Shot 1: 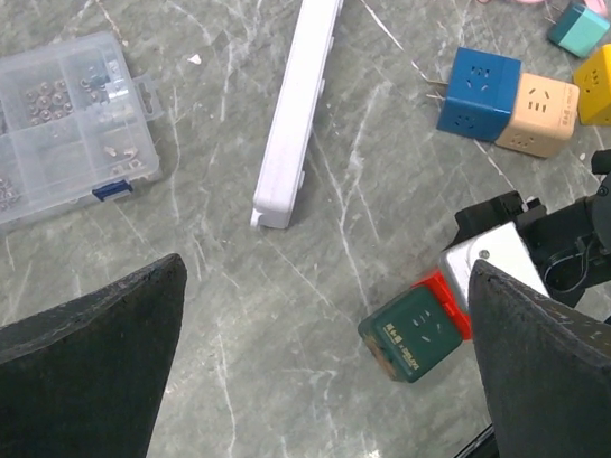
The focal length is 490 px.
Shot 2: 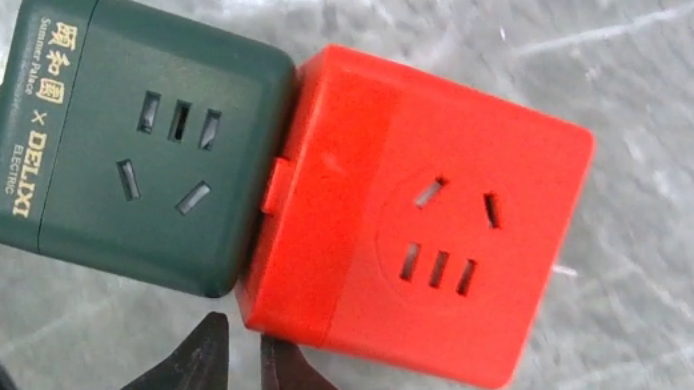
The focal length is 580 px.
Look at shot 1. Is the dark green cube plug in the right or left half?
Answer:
right
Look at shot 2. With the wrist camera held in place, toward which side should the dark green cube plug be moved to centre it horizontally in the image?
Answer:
right
